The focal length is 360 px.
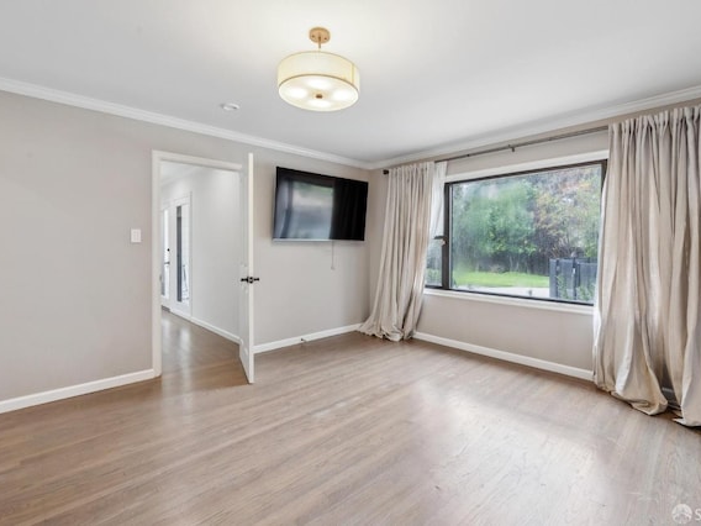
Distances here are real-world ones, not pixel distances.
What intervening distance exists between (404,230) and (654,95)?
2706 mm

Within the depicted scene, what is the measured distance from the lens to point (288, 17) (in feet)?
6.34

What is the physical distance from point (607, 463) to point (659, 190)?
2.09 meters

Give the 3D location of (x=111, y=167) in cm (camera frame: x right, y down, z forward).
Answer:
(-205, -82, 315)

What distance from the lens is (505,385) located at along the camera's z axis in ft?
10.4

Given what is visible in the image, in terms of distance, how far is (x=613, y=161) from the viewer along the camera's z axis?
2983mm

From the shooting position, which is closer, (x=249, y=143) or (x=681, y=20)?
(x=681, y=20)

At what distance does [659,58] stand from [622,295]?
5.73 ft

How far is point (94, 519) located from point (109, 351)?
5.97ft

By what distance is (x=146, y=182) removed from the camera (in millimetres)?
3324

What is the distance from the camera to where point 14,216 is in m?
2.75

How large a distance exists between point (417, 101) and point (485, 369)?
8.57ft

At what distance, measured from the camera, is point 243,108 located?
3.20 meters

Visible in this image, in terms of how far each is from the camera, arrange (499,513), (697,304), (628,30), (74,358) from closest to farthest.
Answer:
(499,513), (628,30), (697,304), (74,358)

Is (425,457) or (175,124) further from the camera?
(175,124)

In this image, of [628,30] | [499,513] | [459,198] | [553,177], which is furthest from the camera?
[459,198]

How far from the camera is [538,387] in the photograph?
3122 mm

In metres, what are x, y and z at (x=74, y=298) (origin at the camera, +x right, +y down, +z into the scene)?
(-2.26, 0.29, 3.01)

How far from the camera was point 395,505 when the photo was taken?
1724 mm

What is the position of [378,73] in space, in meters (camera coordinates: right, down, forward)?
(0.20, -1.33, 2.52)

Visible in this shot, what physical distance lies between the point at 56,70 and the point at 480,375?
13.7 ft

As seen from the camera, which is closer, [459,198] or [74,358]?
[74,358]

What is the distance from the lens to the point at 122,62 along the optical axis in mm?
2425
